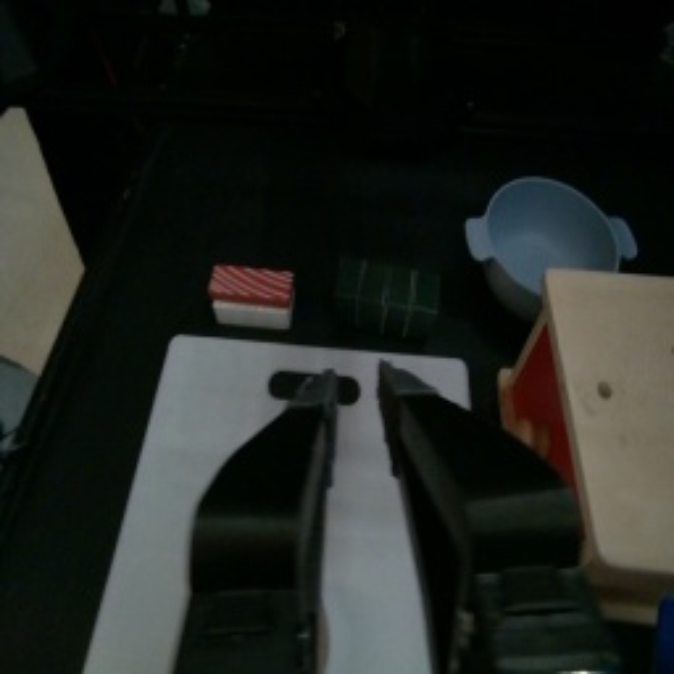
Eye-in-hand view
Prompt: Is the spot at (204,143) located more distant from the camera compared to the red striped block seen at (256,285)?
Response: Yep

